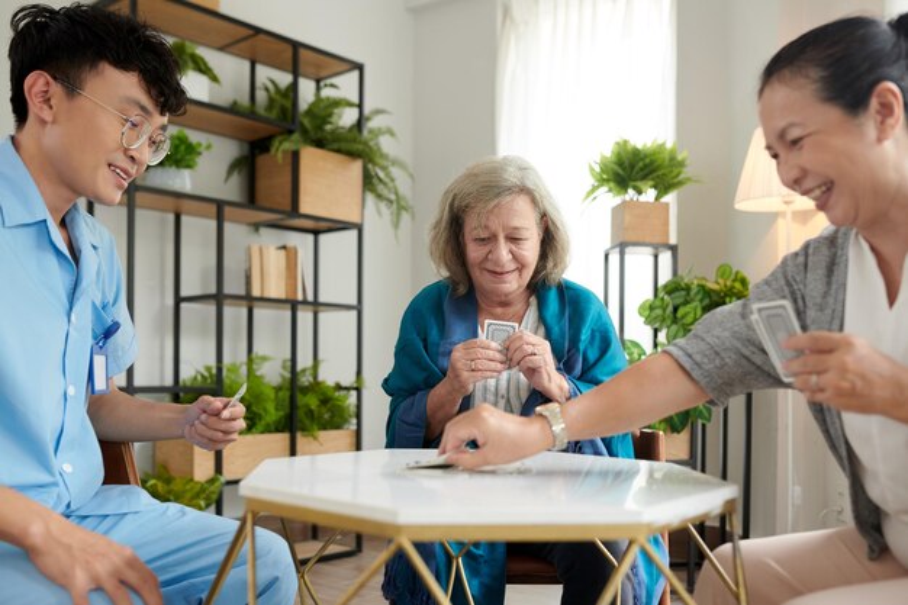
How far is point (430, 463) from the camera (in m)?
1.307
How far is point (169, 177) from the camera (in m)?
3.566
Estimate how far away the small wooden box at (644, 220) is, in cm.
381.1
